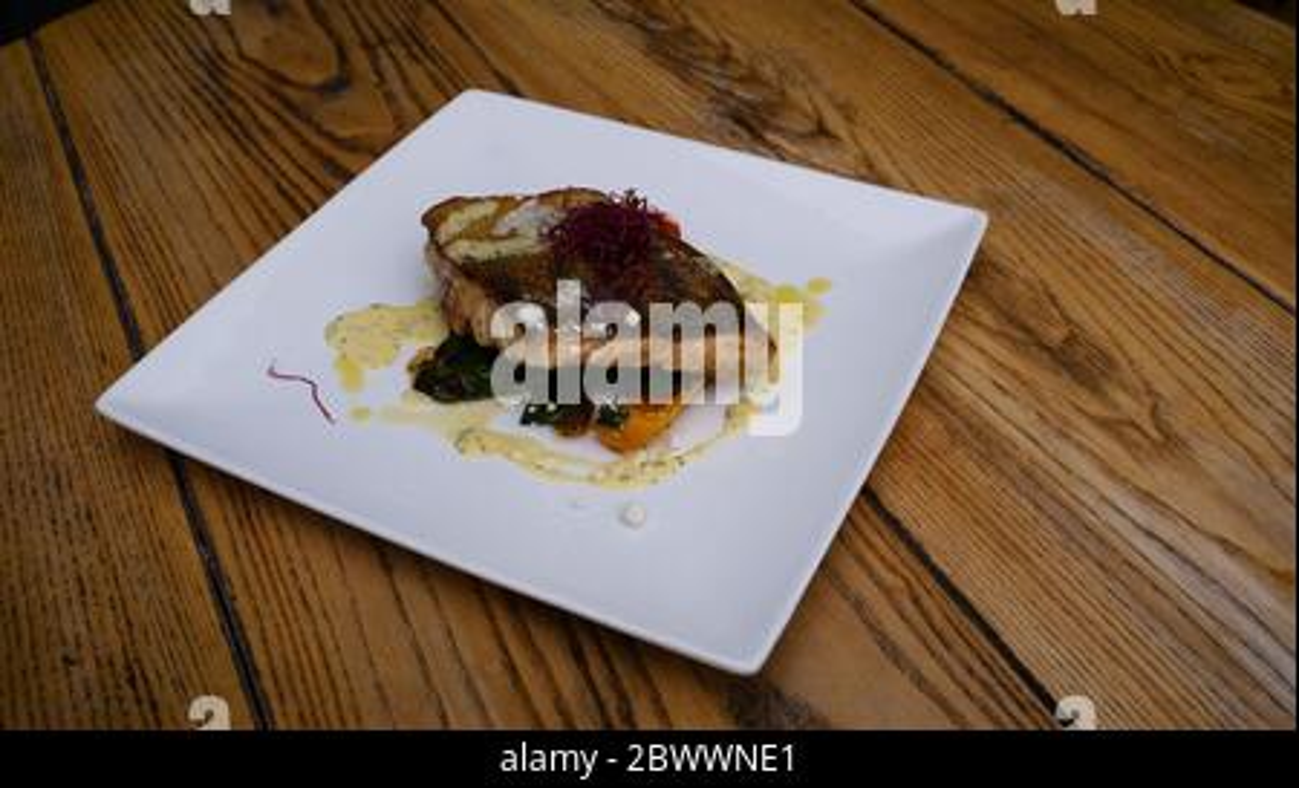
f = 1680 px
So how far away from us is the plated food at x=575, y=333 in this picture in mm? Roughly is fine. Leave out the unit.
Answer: 571
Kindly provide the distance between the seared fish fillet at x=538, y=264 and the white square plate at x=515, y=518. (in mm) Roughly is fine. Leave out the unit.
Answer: 108
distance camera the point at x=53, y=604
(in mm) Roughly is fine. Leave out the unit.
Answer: 519
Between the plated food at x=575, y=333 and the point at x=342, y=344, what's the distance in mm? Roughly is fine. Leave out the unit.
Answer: 89
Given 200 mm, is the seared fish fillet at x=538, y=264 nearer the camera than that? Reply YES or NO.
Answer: NO
